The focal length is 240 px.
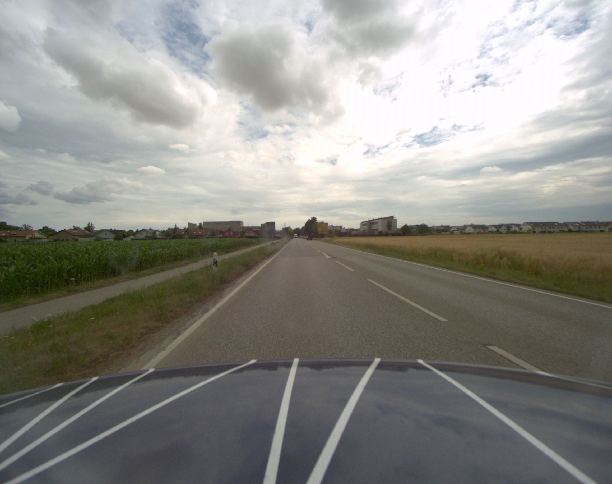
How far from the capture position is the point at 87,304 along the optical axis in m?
6.83

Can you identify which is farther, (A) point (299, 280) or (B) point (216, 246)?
(B) point (216, 246)

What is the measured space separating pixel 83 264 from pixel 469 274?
627 inches

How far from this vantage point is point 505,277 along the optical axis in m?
8.85

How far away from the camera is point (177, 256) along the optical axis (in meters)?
17.9

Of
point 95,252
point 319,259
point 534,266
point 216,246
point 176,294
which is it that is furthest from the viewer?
point 216,246

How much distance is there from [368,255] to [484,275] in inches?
422

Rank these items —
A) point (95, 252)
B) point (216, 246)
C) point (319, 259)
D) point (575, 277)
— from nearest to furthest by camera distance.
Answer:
point (575, 277) → point (95, 252) → point (319, 259) → point (216, 246)

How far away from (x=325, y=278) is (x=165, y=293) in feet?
17.7

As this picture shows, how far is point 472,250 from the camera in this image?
13375 millimetres

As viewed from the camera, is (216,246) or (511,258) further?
(216,246)

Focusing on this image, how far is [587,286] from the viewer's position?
691 centimetres

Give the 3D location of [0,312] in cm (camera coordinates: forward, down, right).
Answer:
(598, 183, -798)

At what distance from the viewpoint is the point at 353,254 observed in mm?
20939

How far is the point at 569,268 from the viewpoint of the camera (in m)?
7.77

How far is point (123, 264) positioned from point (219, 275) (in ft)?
22.9

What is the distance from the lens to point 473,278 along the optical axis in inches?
371

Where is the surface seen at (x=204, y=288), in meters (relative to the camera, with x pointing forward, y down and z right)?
(6.67, 1.29, -2.88)

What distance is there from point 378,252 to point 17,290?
20157 mm

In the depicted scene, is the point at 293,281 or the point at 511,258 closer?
the point at 293,281

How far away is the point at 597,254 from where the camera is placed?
10302 millimetres

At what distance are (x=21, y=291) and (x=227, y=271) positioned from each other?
6.50 m

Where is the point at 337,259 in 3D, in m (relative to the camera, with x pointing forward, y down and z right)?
(16.41, 1.15, 2.11)
